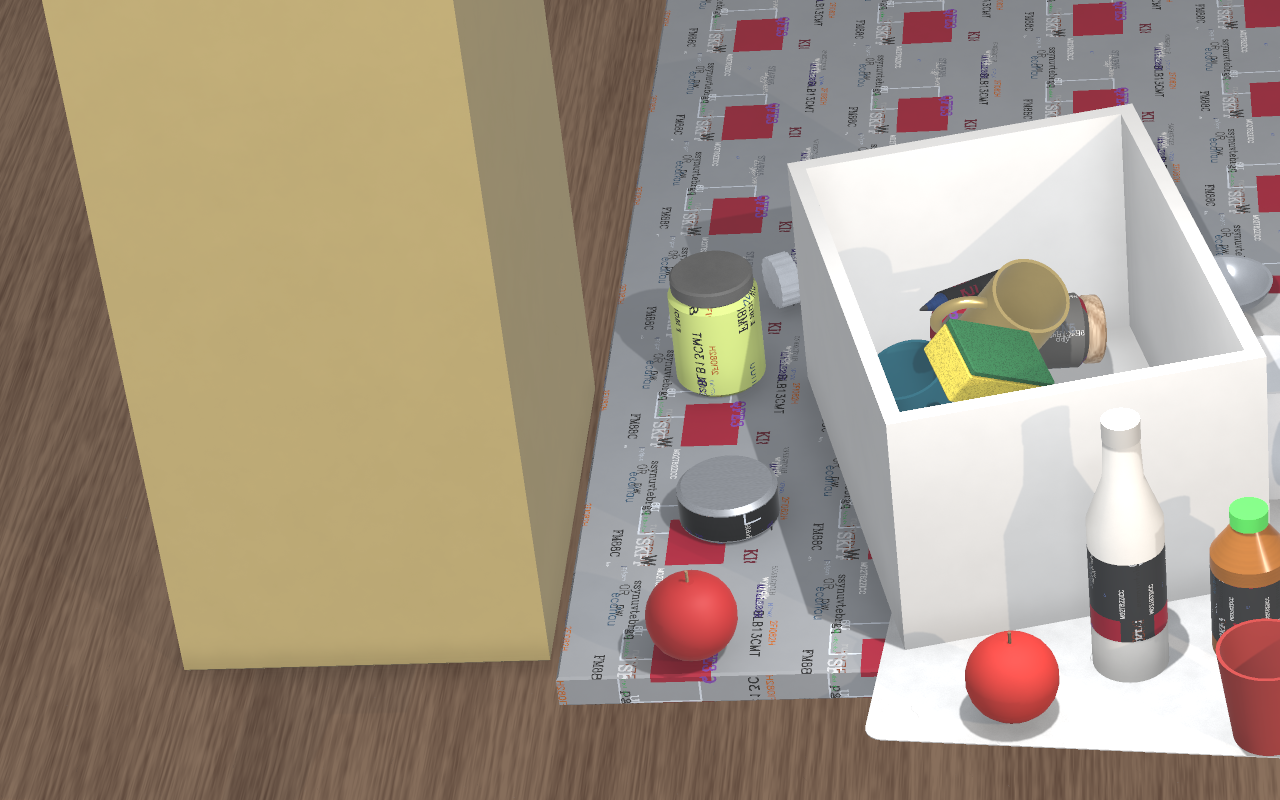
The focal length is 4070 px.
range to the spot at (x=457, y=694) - 15.0ft
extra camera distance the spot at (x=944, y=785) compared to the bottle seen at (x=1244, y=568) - 4.0ft
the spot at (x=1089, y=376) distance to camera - 11.6ft
